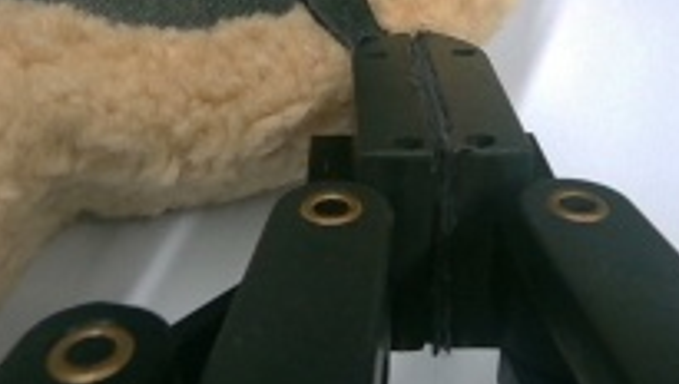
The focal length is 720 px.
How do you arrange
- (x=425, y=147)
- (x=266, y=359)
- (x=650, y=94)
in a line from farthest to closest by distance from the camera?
1. (x=650, y=94)
2. (x=425, y=147)
3. (x=266, y=359)

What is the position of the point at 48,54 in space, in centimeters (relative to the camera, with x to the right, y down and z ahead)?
(-3.8, -1.8, 9.4)

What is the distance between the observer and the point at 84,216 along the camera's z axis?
0.10 m

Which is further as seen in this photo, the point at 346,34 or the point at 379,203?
the point at 346,34

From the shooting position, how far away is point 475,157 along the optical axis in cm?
7.7

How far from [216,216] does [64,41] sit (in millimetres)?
33

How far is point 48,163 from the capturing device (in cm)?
9.3

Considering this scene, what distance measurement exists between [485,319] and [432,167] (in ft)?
0.07

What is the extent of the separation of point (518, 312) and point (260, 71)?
48mm

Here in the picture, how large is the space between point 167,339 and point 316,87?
0.160 ft

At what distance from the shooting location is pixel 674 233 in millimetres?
130

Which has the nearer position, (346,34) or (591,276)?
(591,276)

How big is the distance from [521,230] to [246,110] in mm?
44

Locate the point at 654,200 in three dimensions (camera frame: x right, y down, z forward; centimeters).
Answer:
(5.8, 0.1, 13.2)

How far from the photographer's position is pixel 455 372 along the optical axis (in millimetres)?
113

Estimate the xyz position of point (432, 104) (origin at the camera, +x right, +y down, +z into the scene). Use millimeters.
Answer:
(11, -11, 86)

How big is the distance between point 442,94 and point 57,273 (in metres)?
0.06

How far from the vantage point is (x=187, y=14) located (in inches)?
4.04

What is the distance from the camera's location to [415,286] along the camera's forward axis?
0.08 m

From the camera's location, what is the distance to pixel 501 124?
0.267 ft

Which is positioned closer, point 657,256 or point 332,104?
point 657,256

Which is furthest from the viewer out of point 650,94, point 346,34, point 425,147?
point 650,94

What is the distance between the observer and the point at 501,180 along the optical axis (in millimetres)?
79
